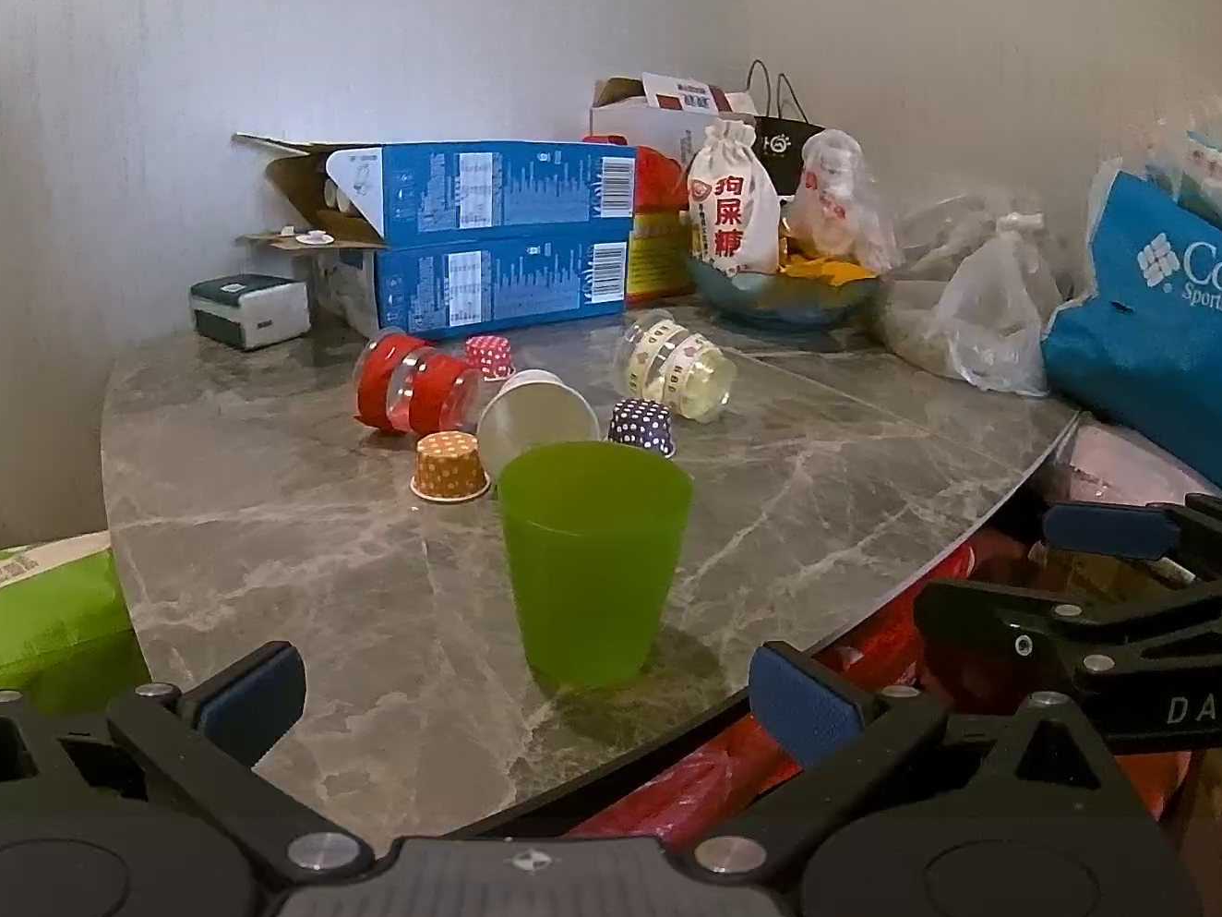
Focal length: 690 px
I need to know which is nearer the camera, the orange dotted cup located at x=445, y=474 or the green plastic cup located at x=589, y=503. the green plastic cup
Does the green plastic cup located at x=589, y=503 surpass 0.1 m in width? no
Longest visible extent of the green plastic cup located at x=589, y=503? ~0.099 m
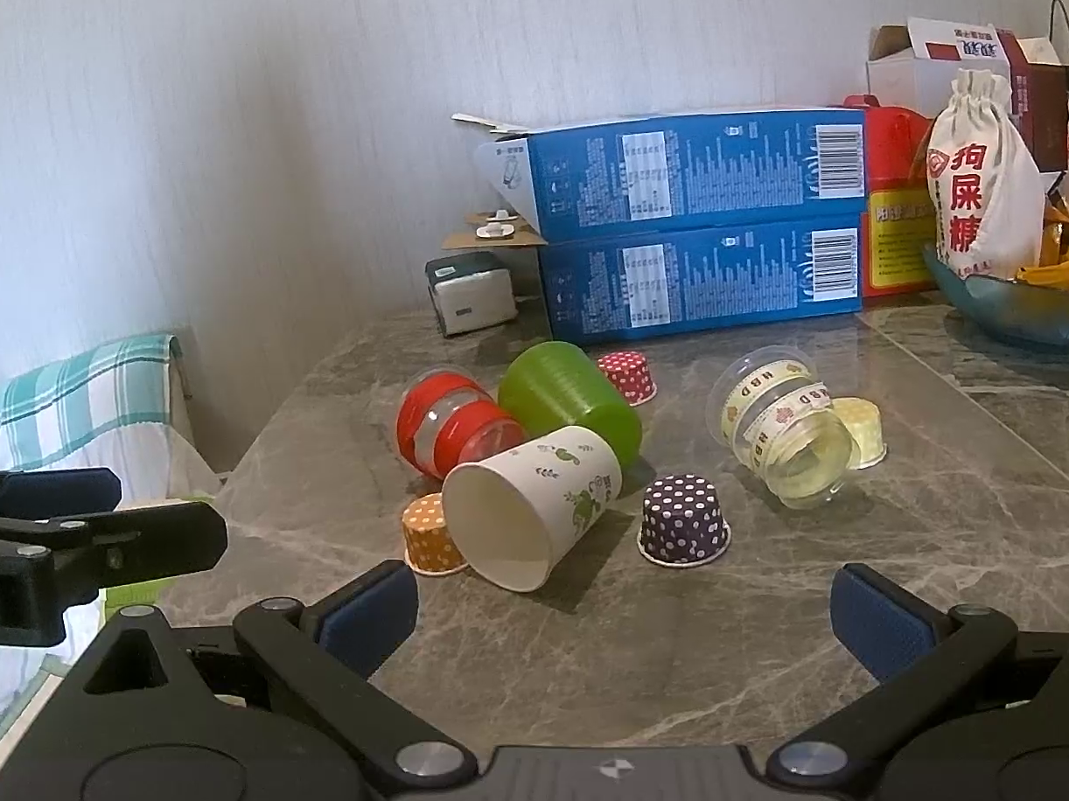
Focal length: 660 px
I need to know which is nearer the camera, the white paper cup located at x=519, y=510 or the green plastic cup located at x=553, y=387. the white paper cup
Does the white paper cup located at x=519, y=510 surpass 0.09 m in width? no
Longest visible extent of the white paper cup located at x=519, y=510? ~0.094 m
